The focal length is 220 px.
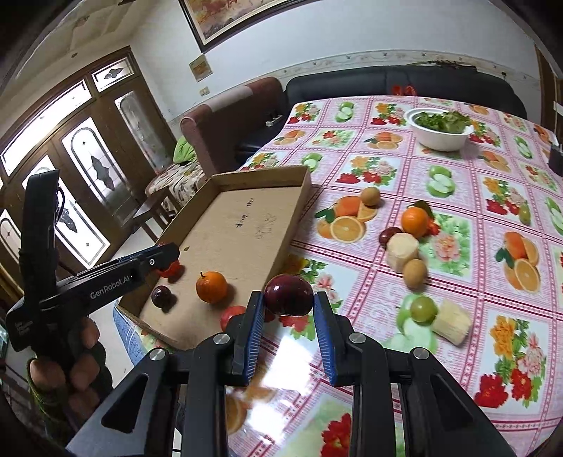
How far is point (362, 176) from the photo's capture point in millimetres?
328

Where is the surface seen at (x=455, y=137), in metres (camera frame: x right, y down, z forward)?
(0.291, -0.180, 0.257)

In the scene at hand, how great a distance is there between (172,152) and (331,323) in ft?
11.916

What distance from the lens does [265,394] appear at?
0.153 metres

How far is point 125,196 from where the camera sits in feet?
7.730

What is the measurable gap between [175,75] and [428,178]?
3120 millimetres

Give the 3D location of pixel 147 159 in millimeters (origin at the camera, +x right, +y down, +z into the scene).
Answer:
(-2050, -1212, 2525)

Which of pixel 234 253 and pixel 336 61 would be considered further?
pixel 336 61

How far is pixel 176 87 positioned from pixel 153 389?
328.1 cm

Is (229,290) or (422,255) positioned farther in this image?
(229,290)

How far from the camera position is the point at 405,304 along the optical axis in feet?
0.571

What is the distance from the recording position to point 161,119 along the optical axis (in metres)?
2.498

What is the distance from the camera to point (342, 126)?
474 millimetres

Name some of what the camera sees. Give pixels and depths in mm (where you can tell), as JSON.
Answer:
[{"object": "orange", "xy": [212, 285], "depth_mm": 216}, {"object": "dark red plum", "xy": [288, 294], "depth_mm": 119}, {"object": "green grape-like fruit", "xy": [423, 309], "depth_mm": 150}, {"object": "tray", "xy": [299, 197], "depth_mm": 276}, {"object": "brown fruit", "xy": [371, 195], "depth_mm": 265}, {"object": "small tomato", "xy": [232, 312]}]

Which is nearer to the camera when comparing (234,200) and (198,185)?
(234,200)

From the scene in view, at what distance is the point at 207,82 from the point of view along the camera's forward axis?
1.890 m

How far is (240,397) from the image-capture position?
15.3 cm

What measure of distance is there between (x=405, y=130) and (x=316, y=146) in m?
0.213
